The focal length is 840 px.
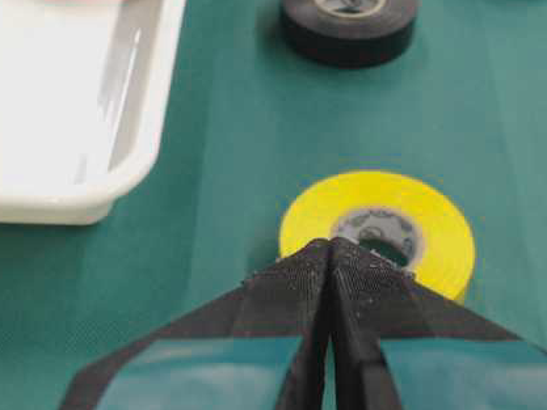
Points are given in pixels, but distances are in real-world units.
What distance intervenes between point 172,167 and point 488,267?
14.2 cm

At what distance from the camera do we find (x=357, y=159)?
376 millimetres

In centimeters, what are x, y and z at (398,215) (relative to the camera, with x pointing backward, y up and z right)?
(-33.5, -0.4, 5.0)

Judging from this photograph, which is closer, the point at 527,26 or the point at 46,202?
the point at 46,202

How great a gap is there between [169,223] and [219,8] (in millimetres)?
153

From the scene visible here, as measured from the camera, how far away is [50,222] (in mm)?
327

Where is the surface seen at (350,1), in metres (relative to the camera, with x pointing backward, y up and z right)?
(-0.434, 0.105, 0.040)

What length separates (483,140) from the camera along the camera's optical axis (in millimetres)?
387

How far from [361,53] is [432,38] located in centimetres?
4.9

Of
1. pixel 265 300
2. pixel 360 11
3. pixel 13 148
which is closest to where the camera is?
pixel 265 300

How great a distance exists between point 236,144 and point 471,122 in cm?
11.3

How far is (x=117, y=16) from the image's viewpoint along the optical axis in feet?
1.444

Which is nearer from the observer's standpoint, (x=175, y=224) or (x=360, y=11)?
(x=175, y=224)

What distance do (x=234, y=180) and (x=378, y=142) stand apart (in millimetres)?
70

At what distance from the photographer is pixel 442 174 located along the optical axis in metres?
0.371

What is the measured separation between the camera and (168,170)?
366mm

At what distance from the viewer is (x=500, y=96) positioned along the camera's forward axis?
0.410 metres

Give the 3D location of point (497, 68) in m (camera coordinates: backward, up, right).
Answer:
(-0.424, 0.070, 0.114)

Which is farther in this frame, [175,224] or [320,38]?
[320,38]

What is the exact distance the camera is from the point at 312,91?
1.334 feet

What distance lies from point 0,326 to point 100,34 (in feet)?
0.584

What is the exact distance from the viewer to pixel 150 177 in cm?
36.4

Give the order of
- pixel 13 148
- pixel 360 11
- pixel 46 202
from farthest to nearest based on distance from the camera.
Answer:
pixel 360 11
pixel 13 148
pixel 46 202
